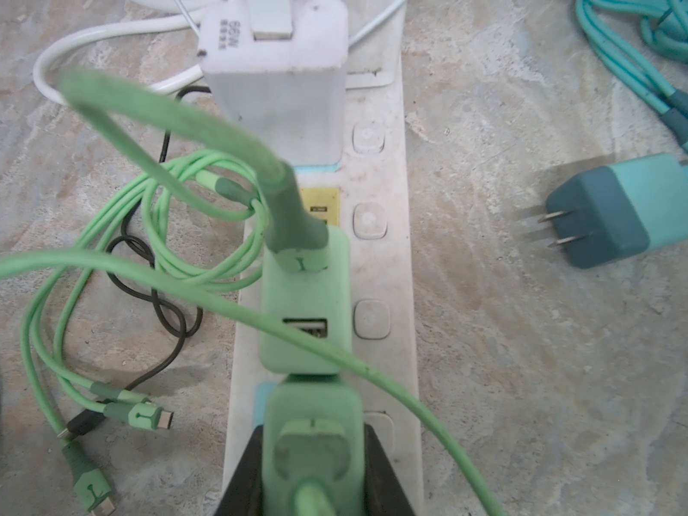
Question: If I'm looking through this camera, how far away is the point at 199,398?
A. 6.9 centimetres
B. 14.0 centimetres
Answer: B

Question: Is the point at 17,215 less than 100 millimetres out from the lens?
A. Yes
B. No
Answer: B

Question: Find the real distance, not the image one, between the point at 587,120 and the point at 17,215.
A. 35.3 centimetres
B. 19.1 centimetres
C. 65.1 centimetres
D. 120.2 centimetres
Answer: A

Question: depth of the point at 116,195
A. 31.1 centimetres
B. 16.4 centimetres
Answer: B

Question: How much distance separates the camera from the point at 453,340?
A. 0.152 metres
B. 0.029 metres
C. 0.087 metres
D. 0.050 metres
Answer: A

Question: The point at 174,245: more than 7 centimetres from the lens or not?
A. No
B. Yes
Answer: B

